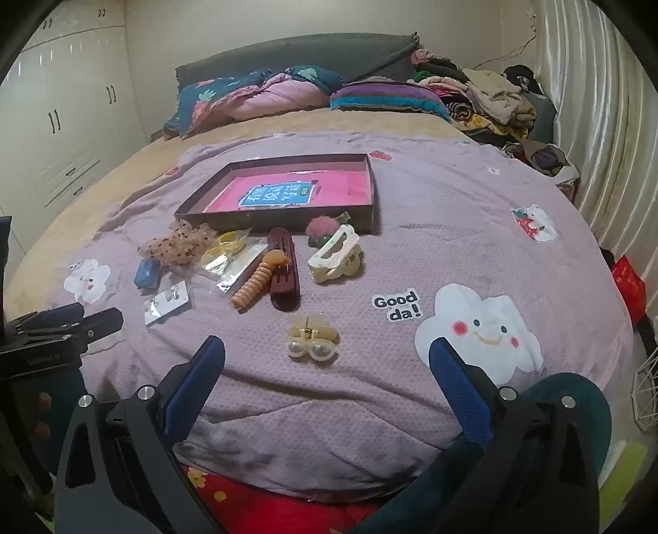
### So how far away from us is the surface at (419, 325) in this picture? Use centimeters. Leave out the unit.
22.4

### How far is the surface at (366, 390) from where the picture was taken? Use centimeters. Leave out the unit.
19.1

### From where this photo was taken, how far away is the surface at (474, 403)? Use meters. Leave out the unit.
0.065

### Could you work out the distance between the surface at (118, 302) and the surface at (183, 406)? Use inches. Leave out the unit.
12.7

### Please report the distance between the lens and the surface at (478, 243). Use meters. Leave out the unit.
0.293

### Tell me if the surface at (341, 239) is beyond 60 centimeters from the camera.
no

